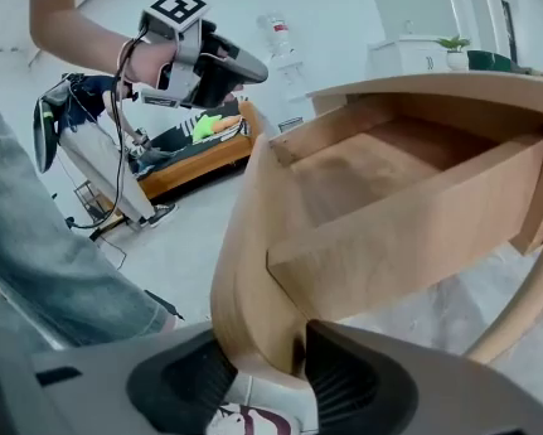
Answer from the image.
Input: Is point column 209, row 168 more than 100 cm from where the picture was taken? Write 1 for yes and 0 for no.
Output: 1
